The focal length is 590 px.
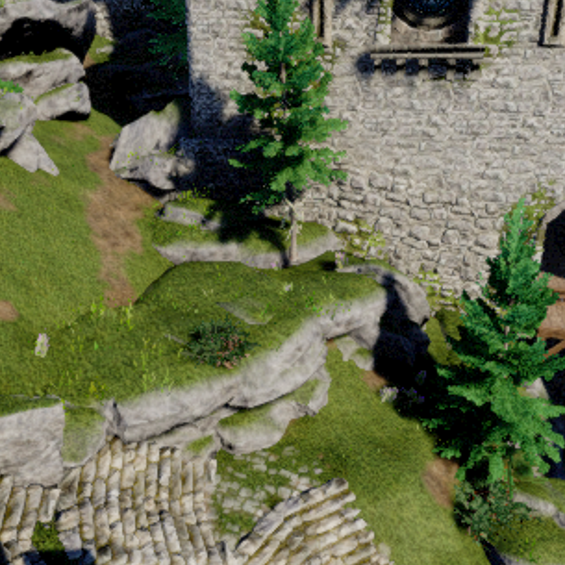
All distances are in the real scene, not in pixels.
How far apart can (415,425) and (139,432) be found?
8692 mm

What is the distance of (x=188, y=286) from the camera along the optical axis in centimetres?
2098

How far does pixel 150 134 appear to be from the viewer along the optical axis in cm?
2596

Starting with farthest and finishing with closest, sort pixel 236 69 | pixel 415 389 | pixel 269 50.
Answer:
pixel 236 69
pixel 415 389
pixel 269 50

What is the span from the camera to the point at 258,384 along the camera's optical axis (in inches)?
691

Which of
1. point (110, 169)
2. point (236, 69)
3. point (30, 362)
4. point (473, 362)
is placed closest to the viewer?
point (30, 362)

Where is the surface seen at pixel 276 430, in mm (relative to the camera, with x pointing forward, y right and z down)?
(18102, -205, 4369)

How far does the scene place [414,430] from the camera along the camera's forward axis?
62.4 feet

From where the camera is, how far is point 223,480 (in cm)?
1670

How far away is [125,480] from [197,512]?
202cm

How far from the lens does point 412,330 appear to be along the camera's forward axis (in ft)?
70.4

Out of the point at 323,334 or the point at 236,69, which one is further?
the point at 236,69

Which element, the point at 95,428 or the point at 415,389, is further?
the point at 415,389

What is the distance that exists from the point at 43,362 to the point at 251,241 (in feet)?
30.9

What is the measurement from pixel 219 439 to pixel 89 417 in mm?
4163

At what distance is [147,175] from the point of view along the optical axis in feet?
82.6

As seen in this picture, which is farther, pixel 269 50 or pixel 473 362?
pixel 269 50

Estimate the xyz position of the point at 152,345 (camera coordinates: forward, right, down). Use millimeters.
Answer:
(17880, -3925, 1834)

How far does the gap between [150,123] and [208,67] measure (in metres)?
3.82

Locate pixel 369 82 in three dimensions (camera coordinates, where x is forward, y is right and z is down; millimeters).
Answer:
(23014, 3404, -7967)

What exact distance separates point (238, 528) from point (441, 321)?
498 inches

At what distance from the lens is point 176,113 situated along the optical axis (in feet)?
84.9

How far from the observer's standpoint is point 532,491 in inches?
702
